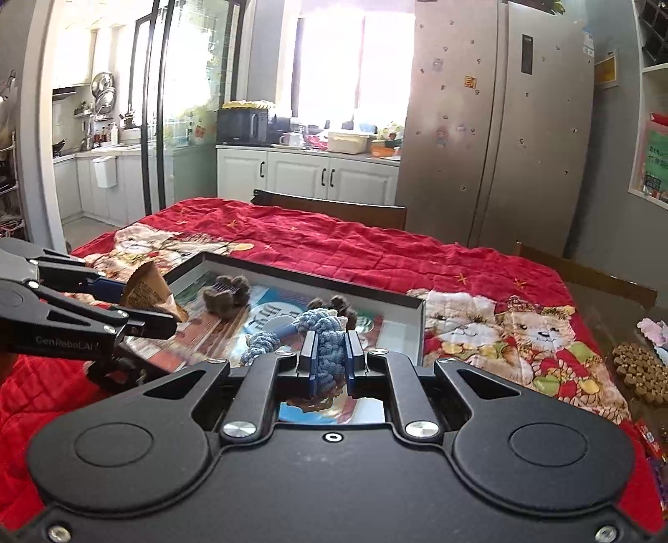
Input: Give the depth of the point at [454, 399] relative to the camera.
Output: about 67 mm
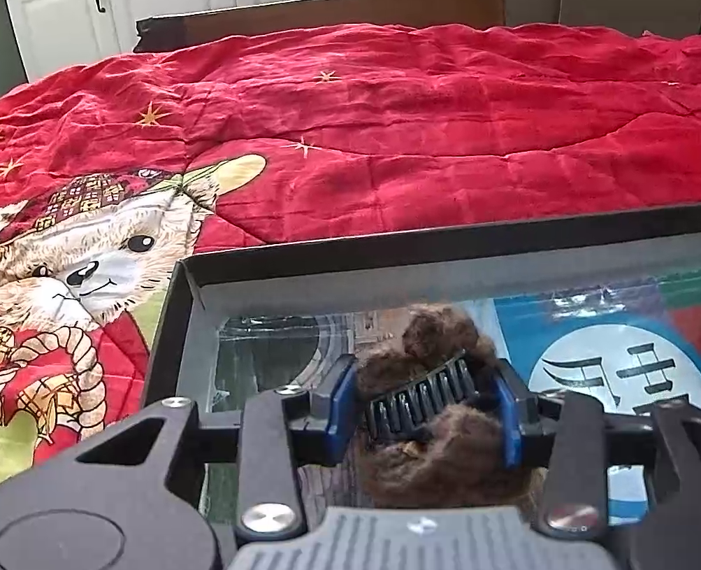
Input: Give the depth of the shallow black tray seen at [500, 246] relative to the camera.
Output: about 188 mm
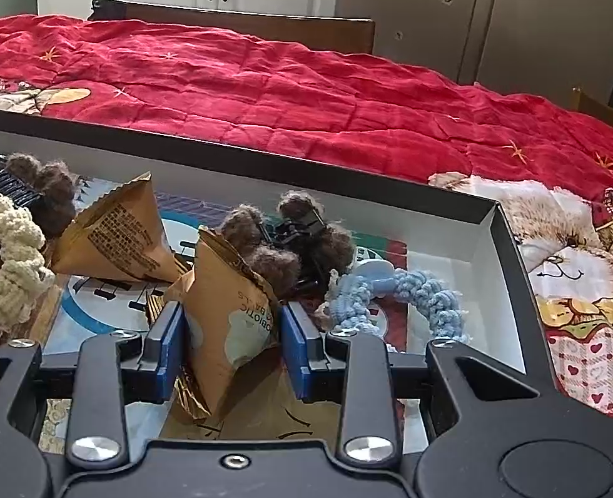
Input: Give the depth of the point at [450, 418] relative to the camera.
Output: about 71 mm
